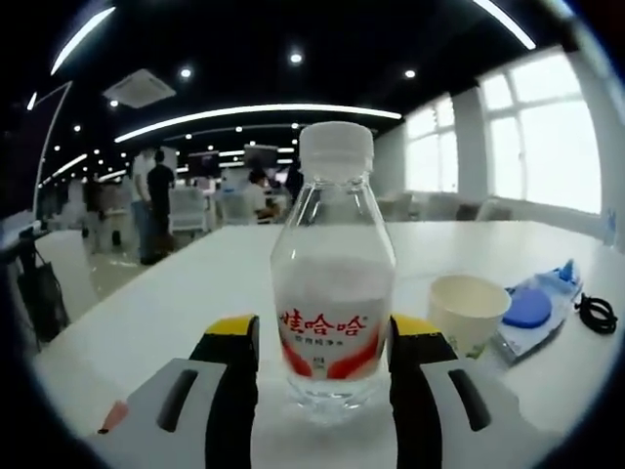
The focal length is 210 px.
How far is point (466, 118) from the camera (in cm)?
221.3
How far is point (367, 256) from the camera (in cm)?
7.3
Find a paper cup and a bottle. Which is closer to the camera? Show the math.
Paper cup: at (470, 305), depth ≈ 12.3 cm
Bottle: at (333, 256), depth ≈ 7.2 cm
Compare the depths: 7.2 < 12.3
Answer: bottle
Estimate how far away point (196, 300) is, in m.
0.248
